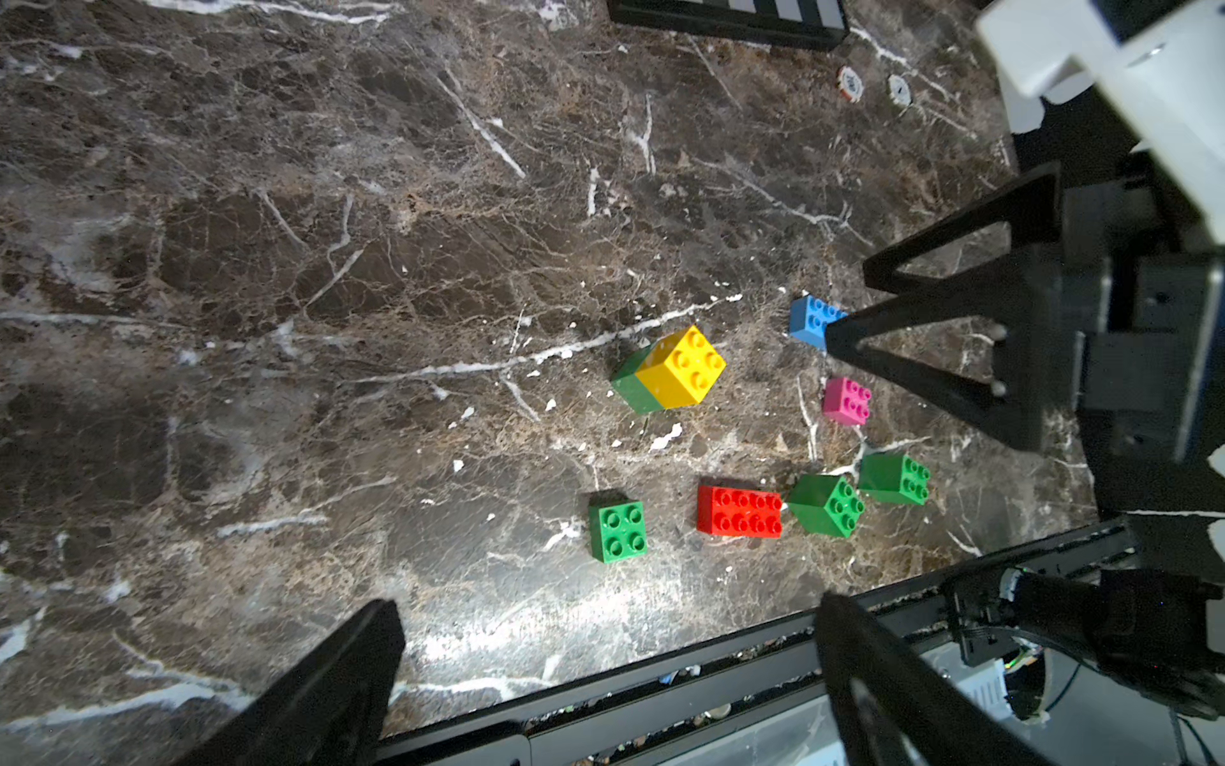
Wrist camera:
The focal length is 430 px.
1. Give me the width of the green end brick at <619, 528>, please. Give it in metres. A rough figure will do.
Roughly 0.04m.
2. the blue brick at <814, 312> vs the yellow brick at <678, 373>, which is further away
The blue brick.
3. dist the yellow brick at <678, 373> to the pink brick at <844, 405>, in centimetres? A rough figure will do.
Roughly 22cm.
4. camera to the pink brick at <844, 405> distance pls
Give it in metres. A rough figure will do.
Roughly 0.38m.
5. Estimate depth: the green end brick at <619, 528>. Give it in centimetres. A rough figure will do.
Roughly 28cm.
